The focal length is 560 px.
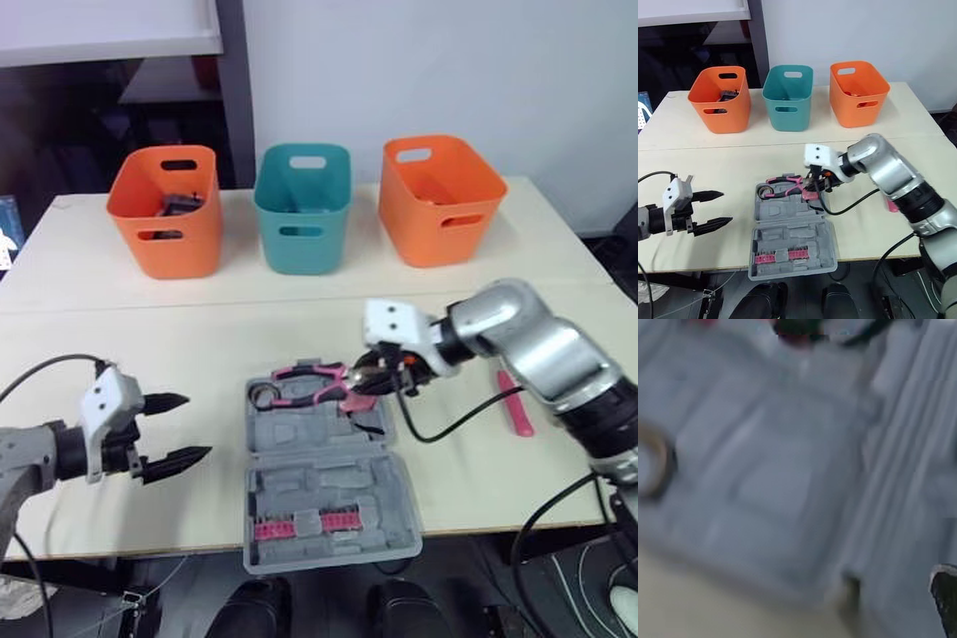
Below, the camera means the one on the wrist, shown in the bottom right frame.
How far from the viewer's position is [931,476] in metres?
0.24

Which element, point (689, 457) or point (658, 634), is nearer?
point (658, 634)

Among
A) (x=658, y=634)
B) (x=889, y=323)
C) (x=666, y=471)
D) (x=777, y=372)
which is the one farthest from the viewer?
(x=889, y=323)

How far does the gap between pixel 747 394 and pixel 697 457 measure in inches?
1.84

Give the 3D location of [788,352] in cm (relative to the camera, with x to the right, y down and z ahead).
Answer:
(-0.5, -5.9, 27.6)

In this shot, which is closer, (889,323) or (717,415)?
(717,415)

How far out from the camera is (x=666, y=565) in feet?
0.66

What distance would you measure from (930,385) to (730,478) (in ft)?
0.33

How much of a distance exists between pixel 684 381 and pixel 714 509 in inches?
2.88

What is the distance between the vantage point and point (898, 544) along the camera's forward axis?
0.20 meters

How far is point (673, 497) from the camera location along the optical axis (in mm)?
212

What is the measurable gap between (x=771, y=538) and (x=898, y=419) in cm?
7.7

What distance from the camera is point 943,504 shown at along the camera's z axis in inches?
9.24

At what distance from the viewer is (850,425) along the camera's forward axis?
0.26 metres

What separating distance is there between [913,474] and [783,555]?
60 mm

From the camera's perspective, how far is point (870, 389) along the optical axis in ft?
0.86

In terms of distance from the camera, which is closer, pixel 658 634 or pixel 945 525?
pixel 658 634

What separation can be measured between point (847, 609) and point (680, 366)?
135 mm

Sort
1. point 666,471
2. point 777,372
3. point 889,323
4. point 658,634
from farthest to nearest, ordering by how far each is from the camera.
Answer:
point 889,323 > point 777,372 > point 666,471 > point 658,634

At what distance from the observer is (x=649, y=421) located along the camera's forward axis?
23.3 centimetres

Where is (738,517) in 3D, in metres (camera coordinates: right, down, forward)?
(-0.022, 0.015, 0.213)

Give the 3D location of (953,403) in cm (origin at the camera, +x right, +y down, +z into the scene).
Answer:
(6.6, -3.1, 26.5)

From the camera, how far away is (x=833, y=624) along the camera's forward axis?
19.9 centimetres
